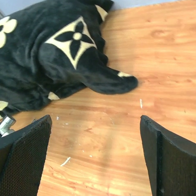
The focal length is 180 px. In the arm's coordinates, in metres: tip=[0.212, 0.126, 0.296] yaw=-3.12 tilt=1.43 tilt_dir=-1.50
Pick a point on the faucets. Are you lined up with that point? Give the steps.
Faucets: at (5, 124)
Going straight down, the gripper lands at: (144, 172)
Gap right in the picture ≈ -0.190 m
Gap up in the picture ≈ 0.050 m
Picture right, in the arm's axes = (cos(yaw), sin(yaw)) = (cos(-3.12), sin(-3.12)) = (-1.000, -0.022)
Picture up, in the arm's axes = (-sin(yaw), cos(yaw)) = (0.022, -1.000)
Move = gap right × picture right + gap up × picture up = -0.190 × (-1.000, -0.022) + 0.050 × (0.022, -1.000) = (0.191, -0.046) m
Goal = tip + move = (0.212, 0.126) + (0.191, -0.046) = (0.403, 0.080) m
Distance to move = √(0.191² + (-0.046)²) = 0.196 m
Lined up (within 0.02 m)? 0.196 ≥ 0.02, so no
